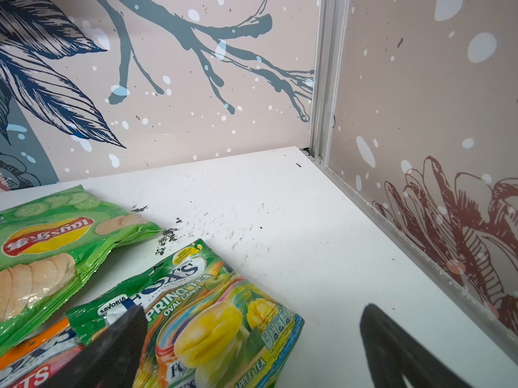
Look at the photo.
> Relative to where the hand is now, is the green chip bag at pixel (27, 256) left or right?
left
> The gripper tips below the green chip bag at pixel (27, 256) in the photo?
yes
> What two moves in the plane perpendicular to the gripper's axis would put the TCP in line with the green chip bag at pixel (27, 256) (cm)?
left: 22.7, down: 6.7
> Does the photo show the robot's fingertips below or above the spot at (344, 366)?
above
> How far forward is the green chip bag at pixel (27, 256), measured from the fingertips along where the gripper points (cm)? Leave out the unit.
10.9
